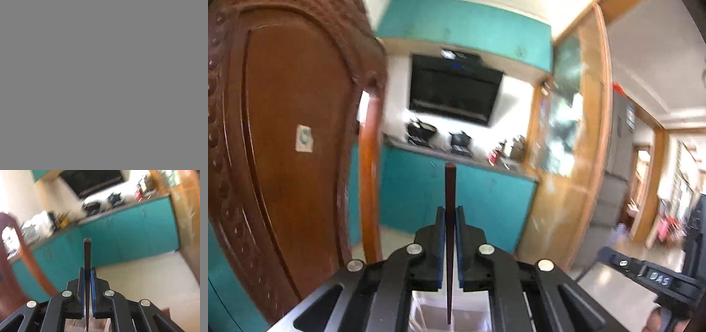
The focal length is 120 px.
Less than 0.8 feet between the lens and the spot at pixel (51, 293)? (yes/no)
No.
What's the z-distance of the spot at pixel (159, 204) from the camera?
4.1 feet.
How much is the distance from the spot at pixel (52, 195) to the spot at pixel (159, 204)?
6.0 feet.
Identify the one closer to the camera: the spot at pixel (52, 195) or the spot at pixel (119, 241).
The spot at pixel (119, 241).
